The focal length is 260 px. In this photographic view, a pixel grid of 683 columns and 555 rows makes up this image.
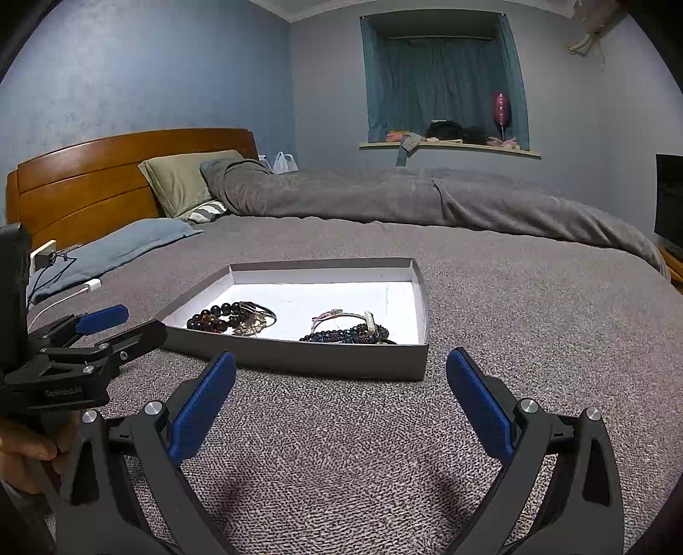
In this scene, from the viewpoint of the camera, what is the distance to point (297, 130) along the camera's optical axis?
2290 mm

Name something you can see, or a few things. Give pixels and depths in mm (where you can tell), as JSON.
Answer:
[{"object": "shallow grey tray", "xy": [298, 358], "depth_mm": 202}, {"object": "wooden headboard", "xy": [106, 179]}, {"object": "dark bead bracelet", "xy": [213, 318]}, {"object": "blue beaded strand", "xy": [345, 335]}]

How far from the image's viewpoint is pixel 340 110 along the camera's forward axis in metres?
2.07

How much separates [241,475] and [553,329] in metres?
0.31

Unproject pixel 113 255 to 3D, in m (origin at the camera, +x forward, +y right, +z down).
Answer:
(0.603, -0.710, -0.076)

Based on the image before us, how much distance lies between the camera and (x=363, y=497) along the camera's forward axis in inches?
4.06

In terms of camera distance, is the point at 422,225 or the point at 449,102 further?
the point at 449,102

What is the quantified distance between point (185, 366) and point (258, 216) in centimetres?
87.7

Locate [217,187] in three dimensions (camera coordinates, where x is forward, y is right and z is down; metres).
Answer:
(1.112, -0.577, -0.442)

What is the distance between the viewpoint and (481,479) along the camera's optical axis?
0.321ft

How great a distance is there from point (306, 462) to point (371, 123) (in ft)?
8.03

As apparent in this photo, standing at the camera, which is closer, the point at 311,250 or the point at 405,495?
the point at 405,495

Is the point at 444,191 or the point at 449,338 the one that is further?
the point at 444,191

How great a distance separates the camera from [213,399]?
7.9 cm

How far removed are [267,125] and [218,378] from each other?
233.4 centimetres

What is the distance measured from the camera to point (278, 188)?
3.326 feet

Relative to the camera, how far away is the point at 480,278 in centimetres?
34.6

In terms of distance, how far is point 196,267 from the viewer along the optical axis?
0.51 metres
